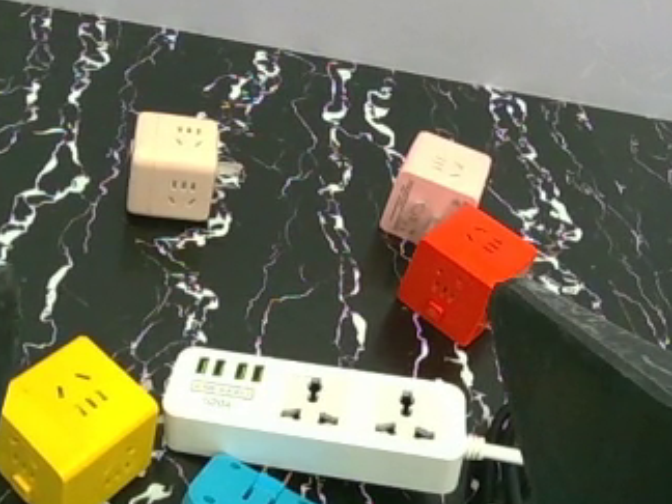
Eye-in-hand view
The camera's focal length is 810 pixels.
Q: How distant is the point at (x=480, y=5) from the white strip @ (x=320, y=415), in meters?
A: 0.469
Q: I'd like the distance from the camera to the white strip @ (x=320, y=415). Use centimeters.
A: 43.2
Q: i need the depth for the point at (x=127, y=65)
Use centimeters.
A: 69.4
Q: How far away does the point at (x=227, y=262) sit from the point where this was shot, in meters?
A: 0.554
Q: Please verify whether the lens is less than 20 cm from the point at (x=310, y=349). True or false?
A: False.
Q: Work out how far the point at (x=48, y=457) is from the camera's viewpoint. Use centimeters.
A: 35.9
